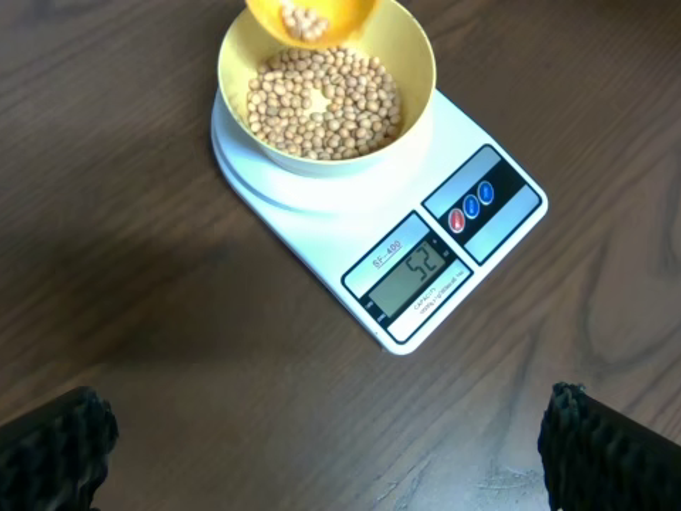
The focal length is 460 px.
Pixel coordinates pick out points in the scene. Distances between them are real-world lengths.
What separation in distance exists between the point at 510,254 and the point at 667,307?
11.0 centimetres

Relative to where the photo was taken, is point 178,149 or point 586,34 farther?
point 586,34

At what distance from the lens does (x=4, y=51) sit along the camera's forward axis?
1.105ft

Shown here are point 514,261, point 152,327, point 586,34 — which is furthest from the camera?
point 586,34

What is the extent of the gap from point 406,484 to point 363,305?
105mm

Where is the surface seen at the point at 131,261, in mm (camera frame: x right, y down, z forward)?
(-136, 4, 294)

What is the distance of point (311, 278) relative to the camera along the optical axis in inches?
11.75

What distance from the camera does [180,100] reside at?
1.093 ft

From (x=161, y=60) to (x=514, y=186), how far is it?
0.896 feet

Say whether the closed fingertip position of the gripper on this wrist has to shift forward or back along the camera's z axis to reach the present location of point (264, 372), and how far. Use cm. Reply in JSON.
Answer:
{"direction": "forward", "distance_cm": 18.3}

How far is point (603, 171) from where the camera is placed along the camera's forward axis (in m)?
0.338

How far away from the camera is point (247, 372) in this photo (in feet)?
0.912

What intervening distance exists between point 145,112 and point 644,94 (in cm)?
38.1

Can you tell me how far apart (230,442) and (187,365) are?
0.052 m

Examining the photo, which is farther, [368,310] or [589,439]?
[368,310]

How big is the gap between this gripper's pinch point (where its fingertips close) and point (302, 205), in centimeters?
19.2

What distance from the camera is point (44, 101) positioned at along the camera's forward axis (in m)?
0.326

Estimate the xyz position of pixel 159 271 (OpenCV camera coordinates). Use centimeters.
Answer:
(-11.7, 1.1, 29.4)

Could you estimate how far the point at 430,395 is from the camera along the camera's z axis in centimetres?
28.1

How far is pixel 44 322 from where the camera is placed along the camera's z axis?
0.279 metres

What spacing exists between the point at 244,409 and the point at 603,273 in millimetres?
251

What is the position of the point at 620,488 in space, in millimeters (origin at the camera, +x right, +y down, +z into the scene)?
(45, 38, 75)

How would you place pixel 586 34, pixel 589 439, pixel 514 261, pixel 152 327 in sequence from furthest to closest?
pixel 586 34 > pixel 514 261 > pixel 152 327 > pixel 589 439

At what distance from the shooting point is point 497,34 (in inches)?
14.61

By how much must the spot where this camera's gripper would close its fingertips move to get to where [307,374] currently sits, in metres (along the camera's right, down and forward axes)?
(-0.017, 0.038, 0.185)

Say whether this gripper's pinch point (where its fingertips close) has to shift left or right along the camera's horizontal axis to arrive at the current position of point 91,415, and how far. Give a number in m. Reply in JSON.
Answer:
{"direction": "left", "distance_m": 0.045}
